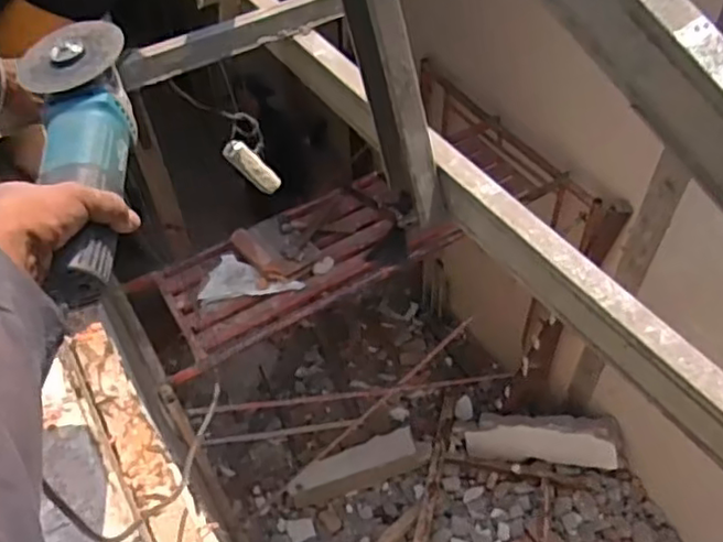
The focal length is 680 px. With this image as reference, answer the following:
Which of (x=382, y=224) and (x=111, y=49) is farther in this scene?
(x=382, y=224)

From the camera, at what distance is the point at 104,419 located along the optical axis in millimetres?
957

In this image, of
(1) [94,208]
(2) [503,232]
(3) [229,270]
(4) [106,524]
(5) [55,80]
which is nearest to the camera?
(1) [94,208]

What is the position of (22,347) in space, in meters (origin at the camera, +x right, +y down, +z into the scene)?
(-0.177, 0.040, 0.356)

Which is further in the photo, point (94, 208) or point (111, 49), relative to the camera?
point (111, 49)

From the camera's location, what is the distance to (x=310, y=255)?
2.530 meters

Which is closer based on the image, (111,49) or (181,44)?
(111,49)

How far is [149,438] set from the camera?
945 millimetres

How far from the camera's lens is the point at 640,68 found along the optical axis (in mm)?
555

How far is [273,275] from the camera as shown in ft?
8.045

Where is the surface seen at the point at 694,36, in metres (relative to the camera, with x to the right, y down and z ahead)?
(0.257, -0.181, 0.526)

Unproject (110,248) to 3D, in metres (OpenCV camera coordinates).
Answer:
(-0.183, -0.017, 0.499)

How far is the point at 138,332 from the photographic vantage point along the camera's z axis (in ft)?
7.833

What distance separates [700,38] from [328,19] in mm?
693

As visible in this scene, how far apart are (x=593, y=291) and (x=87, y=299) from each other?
0.528 meters

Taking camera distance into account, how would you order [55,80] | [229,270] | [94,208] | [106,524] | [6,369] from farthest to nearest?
[229,270], [106,524], [55,80], [94,208], [6,369]

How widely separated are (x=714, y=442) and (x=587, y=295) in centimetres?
19.2

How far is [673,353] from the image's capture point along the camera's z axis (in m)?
0.699

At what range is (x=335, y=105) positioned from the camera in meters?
1.071

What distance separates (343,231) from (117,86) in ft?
6.803

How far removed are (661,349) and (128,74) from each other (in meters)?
0.835

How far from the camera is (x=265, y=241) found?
8.318 ft

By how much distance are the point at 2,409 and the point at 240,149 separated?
1235mm
